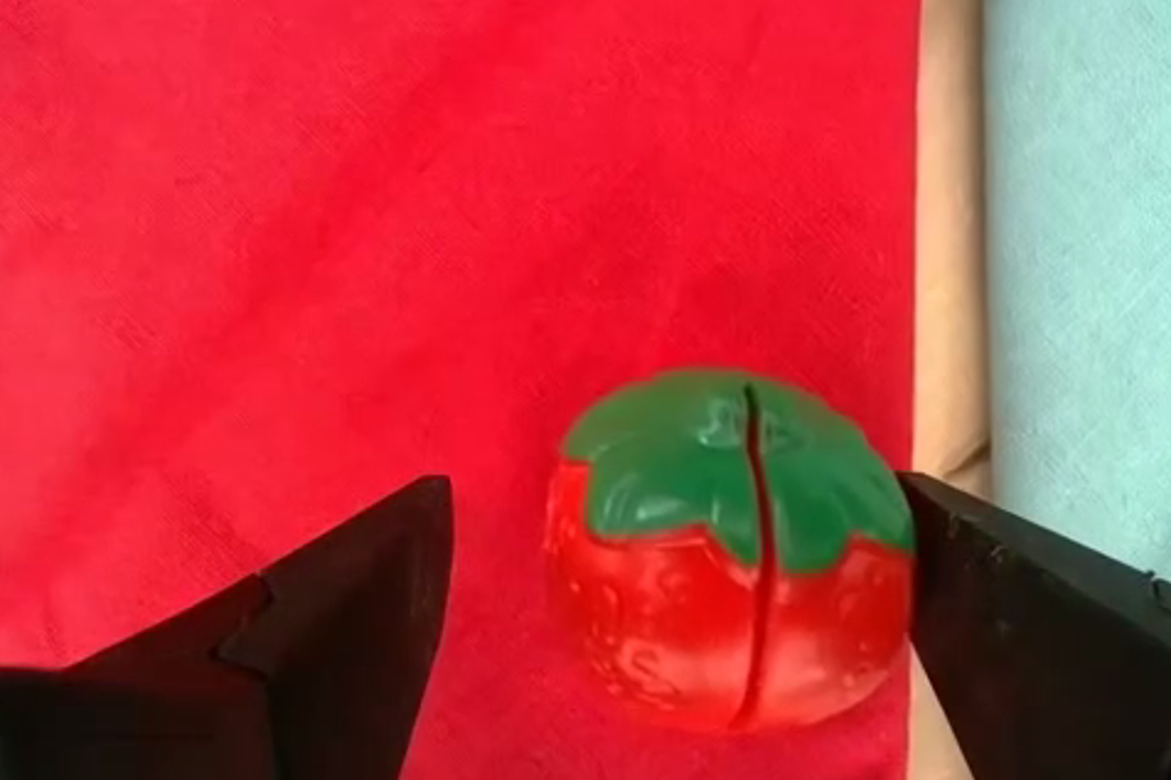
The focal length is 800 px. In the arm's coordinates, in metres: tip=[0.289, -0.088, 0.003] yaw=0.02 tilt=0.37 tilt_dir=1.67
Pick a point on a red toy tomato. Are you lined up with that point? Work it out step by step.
Red toy tomato: pixel (729, 522)
Spot straight below the gripper: (649, 510)
Error right in the picture ≈ 0.006 m
Error up in the picture ≈ 0.003 m
Picture right, in the arm's axes = (cos(yaw), sin(yaw)) = (cos(0.02), sin(0.02)) = (1.000, 0.020)
Picture up, in the arm's axes = (-sin(yaw), cos(yaw)) = (-0.020, 1.000)
Move = error right × picture right + error up × picture up = 0.006 × (1.000, 0.020) + 0.003 × (-0.020, 1.000) = (0.006, 0.003) m
Target = tip + move = (0.289, -0.088) + (0.006, 0.003) = (0.295, -0.085) m
Length of the move = √(0.006² + 0.003²) = 0.007 m
Lined up (within 0.02 m)? 0.007 < 0.02, so yes
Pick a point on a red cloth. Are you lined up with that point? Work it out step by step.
Red cloth: pixel (276, 193)
Spot straight below the gripper: (649, 510)
Error right in the picture ≈ -0.056 m
Error up in the picture ≈ 0.047 m
Picture right, in the arm's axes = (cos(yaw), sin(yaw)) = (cos(0.02), sin(0.02)) = (1.000, 0.020)
Picture up, in the arm's axes = (-sin(yaw), cos(yaw)) = (-0.020, 1.000)
Move = error right × picture right + error up × picture up = -0.056 × (1.000, 0.020) + 0.047 × (-0.020, 1.000) = (-0.057, 0.046) m
Target = tip + move = (0.289, -0.088) + (-0.057, 0.046) = (0.232, -0.042) m
Length of the move = √((-0.057)² + 0.046²) = 0.073 m
Lined up (within 0.02 m)? 0.073 ≥ 0.02, so no
